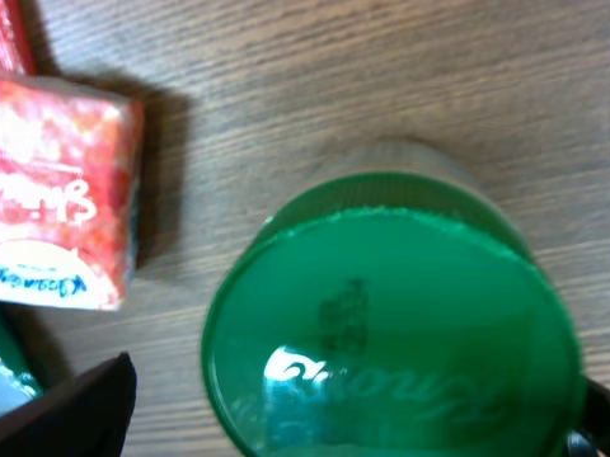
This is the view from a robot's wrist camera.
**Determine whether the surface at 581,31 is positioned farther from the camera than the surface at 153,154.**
Nope.

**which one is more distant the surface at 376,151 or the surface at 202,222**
The surface at 202,222.

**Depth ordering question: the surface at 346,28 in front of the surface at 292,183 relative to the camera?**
Yep.

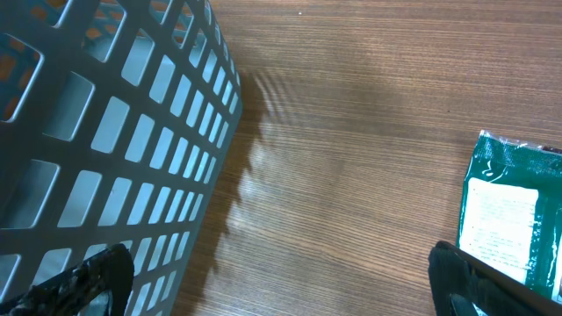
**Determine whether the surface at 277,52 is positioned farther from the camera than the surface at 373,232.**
Yep.

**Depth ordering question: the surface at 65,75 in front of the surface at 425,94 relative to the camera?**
Yep.

